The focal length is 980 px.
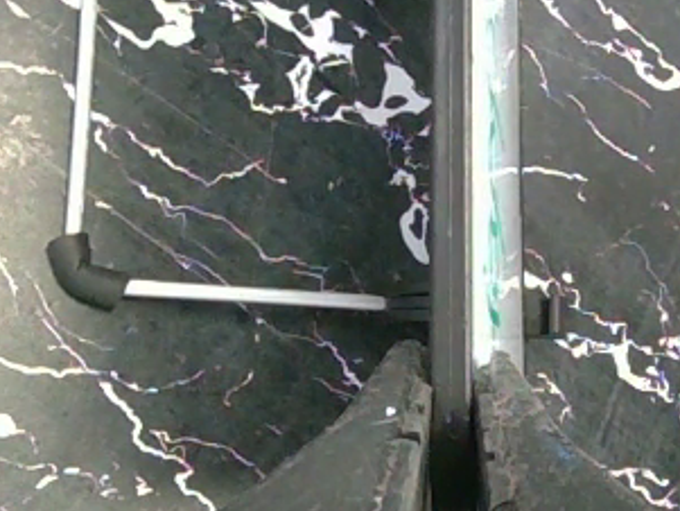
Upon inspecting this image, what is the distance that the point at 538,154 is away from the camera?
379 mm

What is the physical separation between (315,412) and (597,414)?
117mm

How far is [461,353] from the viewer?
12.5 centimetres

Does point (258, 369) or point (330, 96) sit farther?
point (330, 96)

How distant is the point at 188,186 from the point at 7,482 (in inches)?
3.94

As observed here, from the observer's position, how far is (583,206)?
0.383m

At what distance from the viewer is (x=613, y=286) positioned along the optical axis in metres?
0.381

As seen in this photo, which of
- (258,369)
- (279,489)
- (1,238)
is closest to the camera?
(279,489)

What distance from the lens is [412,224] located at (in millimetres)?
345

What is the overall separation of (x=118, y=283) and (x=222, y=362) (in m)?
0.039

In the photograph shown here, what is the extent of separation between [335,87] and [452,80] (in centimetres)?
21.5

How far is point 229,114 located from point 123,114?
3.4 cm

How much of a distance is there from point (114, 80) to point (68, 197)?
0.133 ft

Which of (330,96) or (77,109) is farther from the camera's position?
(330,96)

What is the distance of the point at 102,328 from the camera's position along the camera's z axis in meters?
0.292

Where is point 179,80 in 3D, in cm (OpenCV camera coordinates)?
(-5.0, -5.6, 31.9)

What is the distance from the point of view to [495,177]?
0.135 metres

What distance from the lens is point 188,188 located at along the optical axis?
312mm

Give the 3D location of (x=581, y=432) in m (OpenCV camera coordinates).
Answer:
(0.091, 0.067, 0.359)

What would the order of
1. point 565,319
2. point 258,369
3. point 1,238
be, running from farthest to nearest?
point 565,319 → point 258,369 → point 1,238

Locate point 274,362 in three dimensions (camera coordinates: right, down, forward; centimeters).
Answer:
(-1.9, 3.4, 31.2)

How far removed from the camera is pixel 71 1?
30.9 cm
